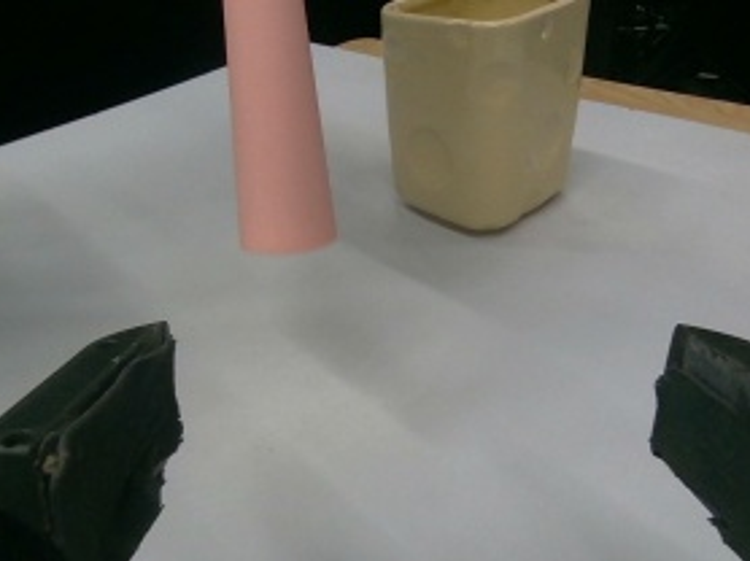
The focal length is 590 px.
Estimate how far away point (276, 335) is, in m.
0.278
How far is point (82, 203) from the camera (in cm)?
40.9
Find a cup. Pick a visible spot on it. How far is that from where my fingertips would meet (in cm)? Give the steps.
Where the fingertips would meet: at (401, 357), depth: about 11.2 cm
Cup: at (481, 55), depth: about 25.6 cm
Forward = object depth - fingertip depth = 25.6 - 11.2 = 14.4 cm
Right of the fingertips: about 4.6 cm
Down from the fingertips: about -12.4 cm
Total distance = sqrt(forward^2 + right^2 + down^2) = sqrt(14.4^2 + 4.6^2 + (-12.4)^2) = 19.6 cm
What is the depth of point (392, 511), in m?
0.201
